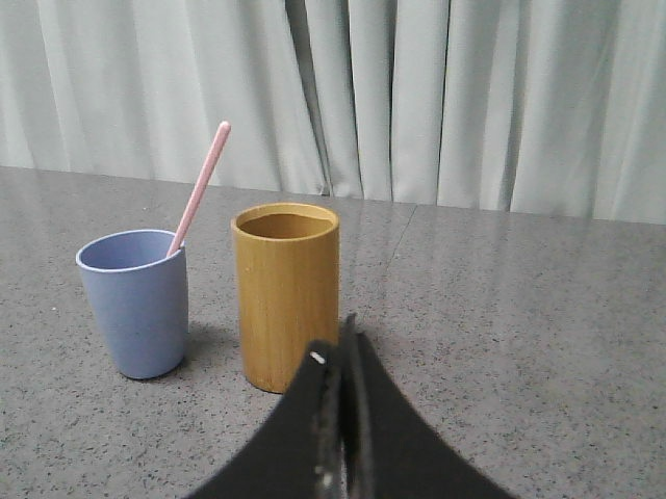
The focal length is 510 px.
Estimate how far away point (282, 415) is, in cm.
8.2
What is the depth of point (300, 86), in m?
0.779
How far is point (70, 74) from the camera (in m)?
0.901
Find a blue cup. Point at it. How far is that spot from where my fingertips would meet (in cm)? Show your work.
Where the fingertips would meet: at (343, 378), depth ≈ 11.7 cm
Blue cup: at (135, 286), depth ≈ 37.0 cm
Ahead = object depth - fingertip depth = 37.0 - 11.7 = 25.3 cm
Right of the fingertips ≈ -14.2 cm
Down from the fingertips ≈ 0.3 cm
Straight-line distance = sqrt(ahead^2 + right^2 + down^2) = sqrt(25.3^2 + (-14.2)^2 + 0.3^2) = 29.0 cm
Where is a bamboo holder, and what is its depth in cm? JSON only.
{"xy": [287, 241], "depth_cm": 34.2}
